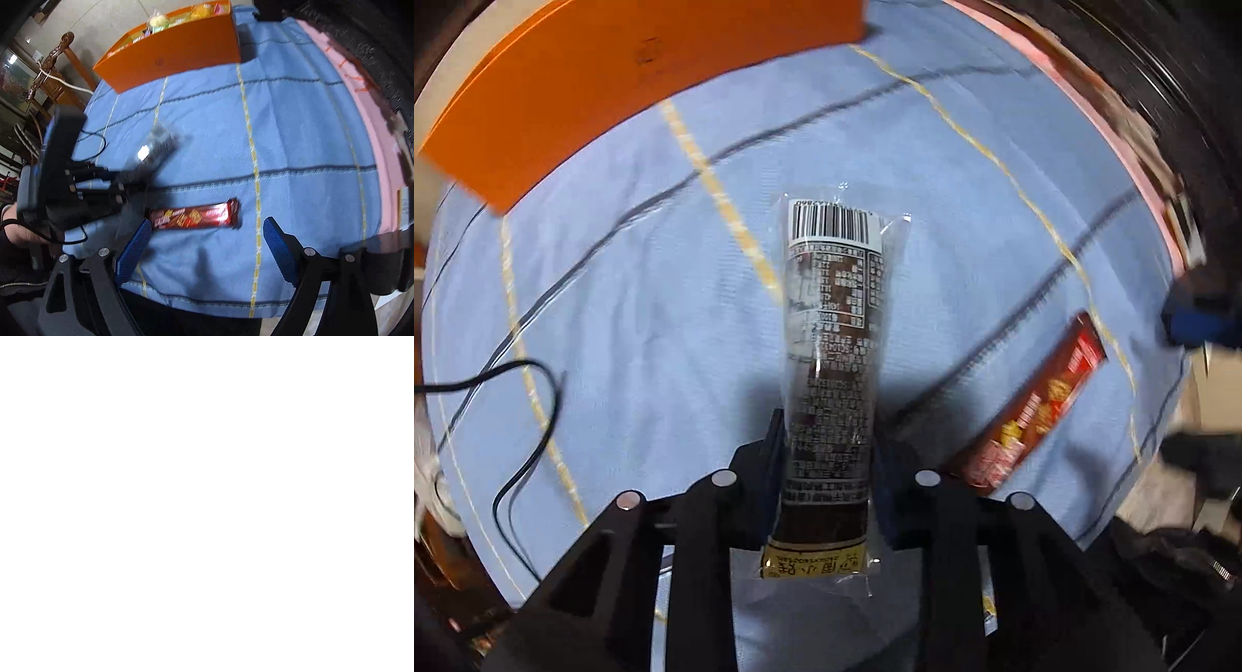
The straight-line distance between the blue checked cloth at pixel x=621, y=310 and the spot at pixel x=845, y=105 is 0.17 m.
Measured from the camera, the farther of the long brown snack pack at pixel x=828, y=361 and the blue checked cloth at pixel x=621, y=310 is the blue checked cloth.
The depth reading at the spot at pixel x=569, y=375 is 0.12 m.
